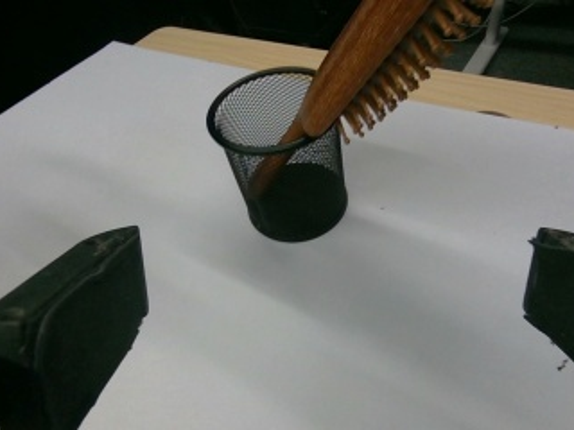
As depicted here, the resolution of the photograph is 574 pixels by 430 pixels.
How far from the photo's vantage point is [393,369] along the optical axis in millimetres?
230

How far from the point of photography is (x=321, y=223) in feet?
0.97

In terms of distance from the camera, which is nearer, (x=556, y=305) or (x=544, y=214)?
(x=556, y=305)

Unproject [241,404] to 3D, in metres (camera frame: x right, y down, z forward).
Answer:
(-0.027, 0.113, 0.234)

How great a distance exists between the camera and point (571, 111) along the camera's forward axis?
0.37 meters

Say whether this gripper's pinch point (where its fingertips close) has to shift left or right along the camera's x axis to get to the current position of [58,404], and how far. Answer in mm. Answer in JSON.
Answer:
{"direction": "left", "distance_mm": 46}

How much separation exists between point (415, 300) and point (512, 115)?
0.24m

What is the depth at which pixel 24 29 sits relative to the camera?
46.37 inches

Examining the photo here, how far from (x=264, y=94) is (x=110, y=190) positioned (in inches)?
7.51

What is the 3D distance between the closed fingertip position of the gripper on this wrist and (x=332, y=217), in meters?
0.19

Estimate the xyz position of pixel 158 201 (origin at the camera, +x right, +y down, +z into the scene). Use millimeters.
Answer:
(-116, -12, 358)

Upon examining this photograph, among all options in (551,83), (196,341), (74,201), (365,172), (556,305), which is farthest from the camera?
(551,83)

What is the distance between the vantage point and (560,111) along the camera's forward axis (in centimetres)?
37.2

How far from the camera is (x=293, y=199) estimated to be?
0.27m

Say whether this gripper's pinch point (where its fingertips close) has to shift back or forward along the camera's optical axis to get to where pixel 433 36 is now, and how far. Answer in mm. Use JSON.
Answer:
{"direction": "forward", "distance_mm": 41}

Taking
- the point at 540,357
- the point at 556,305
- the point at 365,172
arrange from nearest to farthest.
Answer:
the point at 556,305 → the point at 540,357 → the point at 365,172

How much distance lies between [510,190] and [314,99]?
0.618 ft

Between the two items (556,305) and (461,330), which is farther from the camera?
(461,330)

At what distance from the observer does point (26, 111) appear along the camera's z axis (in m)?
0.50

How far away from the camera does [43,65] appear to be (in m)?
1.26

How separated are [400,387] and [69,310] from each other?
0.686 feet

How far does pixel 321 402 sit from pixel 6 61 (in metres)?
1.39

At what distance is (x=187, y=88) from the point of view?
47.5 cm

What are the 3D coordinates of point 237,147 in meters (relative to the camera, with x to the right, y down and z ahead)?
(-0.029, -0.040, 0.233)

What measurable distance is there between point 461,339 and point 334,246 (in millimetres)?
106

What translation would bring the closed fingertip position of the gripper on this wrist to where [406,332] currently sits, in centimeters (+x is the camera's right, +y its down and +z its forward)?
(6.3, 6.8, 13.1)

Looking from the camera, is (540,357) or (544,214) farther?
(544,214)
